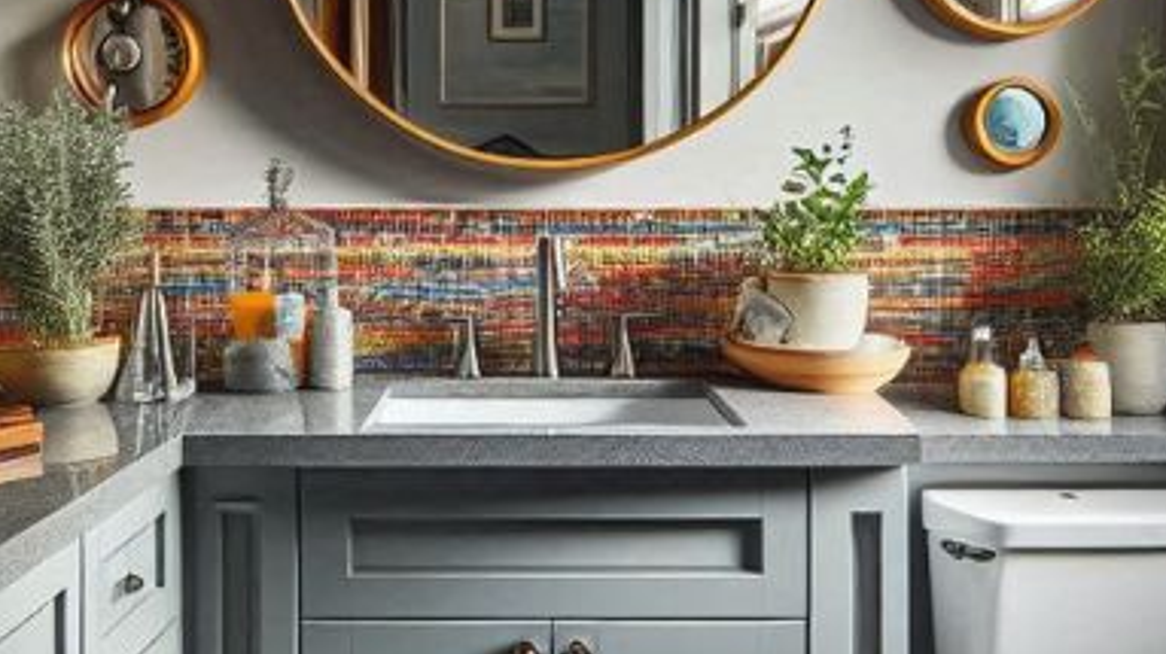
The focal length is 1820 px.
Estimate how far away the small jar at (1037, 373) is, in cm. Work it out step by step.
Opposite edges: (1034, 335), (1034, 422)
Physical size ≈ 13.2 cm
Size in pixels = 422 − 335 = 87 px
Depth = focal length × physical size / size in pixels = 1820 × 13.2 / 87 = 276.1 cm
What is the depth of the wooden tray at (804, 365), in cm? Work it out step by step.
Opposite edges: (724, 360), (909, 355)
Physical size ≈ 28.4 cm
Size in pixels = √((909 − 724)² + (360 − 355)²) = 185 px
Depth = focal length × physical size / size in pixels = 1820 × 28.4 / 185 = 279.4 cm
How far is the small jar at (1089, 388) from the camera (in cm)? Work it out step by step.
Opposite edges: (1084, 345), (1088, 423)
Physical size ≈ 11.8 cm
Size in pixels = √((1088 − 1084)² + (423 − 345)²) = 78 px
Depth = focal length × physical size / size in pixels = 1820 × 11.8 / 78 = 275.3 cm
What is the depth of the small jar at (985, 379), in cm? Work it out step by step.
Opposite edges: (982, 324), (981, 421)
Physical size ≈ 14.8 cm
Size in pixels = √((982 − 981)² + (421 − 324)²) = 97 px
Depth = focal length × physical size / size in pixels = 1820 × 14.8 / 97 = 277.7 cm
